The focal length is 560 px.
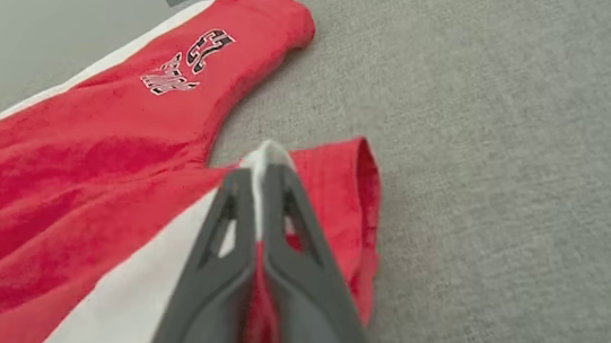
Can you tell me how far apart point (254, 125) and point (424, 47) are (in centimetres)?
8.6

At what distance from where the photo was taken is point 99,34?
79.7 centimetres

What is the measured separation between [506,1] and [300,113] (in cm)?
10.8

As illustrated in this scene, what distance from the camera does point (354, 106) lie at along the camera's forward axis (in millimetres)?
249

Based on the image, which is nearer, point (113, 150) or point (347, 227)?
point (347, 227)

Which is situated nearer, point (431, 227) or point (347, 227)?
point (347, 227)

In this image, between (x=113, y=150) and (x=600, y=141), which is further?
(x=113, y=150)

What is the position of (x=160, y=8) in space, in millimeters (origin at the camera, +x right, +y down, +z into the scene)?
(-209, -237, 777)

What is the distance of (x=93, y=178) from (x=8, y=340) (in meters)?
0.092

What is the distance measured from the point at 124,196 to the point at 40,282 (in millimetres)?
45

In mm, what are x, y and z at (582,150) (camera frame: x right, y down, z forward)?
(91, -7, 197)

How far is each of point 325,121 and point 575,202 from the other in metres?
0.103

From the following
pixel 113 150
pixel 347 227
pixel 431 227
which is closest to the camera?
pixel 347 227

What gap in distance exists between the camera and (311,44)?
0.981 feet

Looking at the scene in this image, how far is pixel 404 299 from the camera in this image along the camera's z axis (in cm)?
18.3

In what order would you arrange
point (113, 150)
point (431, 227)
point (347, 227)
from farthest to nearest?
1. point (113, 150)
2. point (431, 227)
3. point (347, 227)

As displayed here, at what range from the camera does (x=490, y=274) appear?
179 mm

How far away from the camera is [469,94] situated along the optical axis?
231 mm

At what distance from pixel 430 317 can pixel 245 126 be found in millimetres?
130

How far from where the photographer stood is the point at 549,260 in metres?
0.176

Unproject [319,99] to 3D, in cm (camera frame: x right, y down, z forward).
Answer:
(0.6, -3.4, 26.1)

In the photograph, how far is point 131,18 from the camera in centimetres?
78.2

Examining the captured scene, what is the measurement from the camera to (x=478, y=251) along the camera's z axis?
18.5 cm
